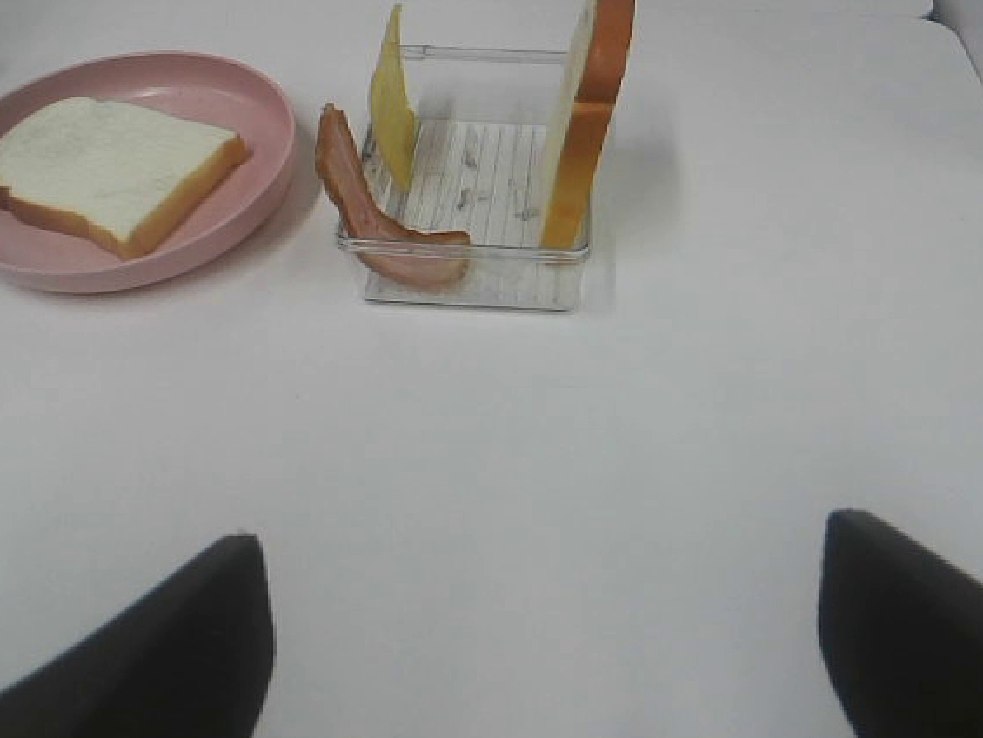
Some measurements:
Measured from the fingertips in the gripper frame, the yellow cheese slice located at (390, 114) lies 7.6 centimeters to the left, 2.2 centimeters up and 44.1 centimeters forward.
